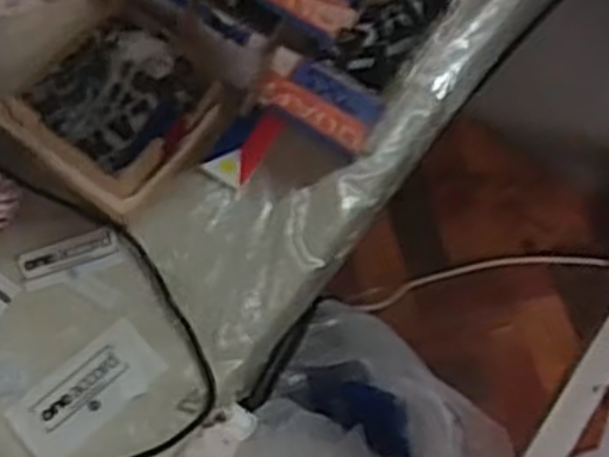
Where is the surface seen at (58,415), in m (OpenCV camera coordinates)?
(-0.149, 0.114, 0.526)

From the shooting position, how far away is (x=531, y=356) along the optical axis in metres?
1.433

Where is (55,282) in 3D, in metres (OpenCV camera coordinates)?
(-0.160, 0.035, 0.560)

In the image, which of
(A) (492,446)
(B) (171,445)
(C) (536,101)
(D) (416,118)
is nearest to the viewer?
(B) (171,445)

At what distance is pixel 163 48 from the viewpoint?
587 mm

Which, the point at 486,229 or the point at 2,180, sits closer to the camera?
the point at 2,180

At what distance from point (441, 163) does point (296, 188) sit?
2.916 feet

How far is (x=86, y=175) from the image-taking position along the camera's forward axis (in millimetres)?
544

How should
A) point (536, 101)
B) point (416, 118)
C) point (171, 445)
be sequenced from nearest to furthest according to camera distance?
1. point (171, 445)
2. point (416, 118)
3. point (536, 101)

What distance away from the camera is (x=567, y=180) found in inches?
58.31

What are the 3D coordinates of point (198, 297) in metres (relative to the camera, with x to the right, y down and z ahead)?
(-0.067, 0.044, 0.563)

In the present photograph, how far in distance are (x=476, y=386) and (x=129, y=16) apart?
3.321 feet

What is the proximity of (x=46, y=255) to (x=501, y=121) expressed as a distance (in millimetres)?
987

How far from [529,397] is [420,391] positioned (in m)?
0.742

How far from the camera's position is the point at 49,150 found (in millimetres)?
547

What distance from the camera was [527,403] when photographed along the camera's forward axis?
143.8cm

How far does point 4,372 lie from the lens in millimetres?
533

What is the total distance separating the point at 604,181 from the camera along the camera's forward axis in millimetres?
1479

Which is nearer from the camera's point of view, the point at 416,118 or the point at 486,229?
the point at 416,118

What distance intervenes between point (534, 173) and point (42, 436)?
1102 millimetres

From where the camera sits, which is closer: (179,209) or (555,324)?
(179,209)

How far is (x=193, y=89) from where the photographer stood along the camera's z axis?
1.942 feet

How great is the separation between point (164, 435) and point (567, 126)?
101.7 cm
